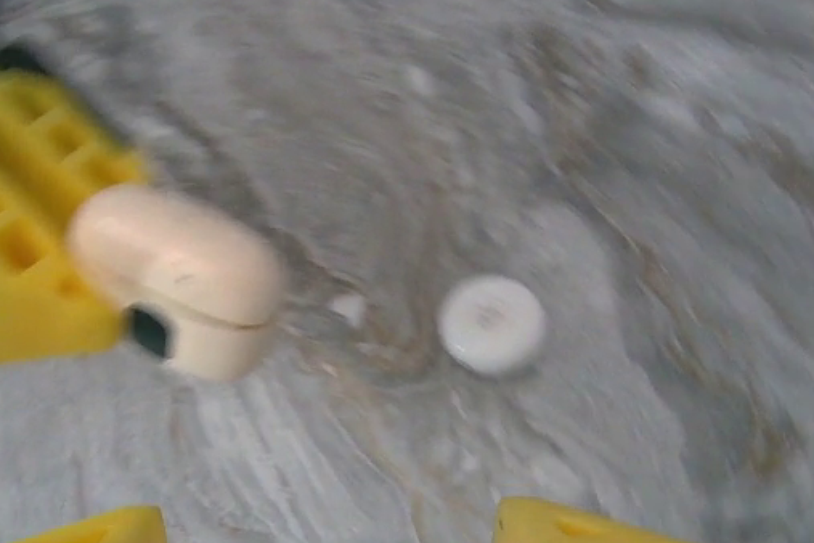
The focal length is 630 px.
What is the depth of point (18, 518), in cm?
32.3
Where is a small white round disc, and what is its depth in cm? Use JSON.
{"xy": [490, 317], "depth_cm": 29.7}
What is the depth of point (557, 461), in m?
0.276
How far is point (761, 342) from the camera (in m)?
0.281
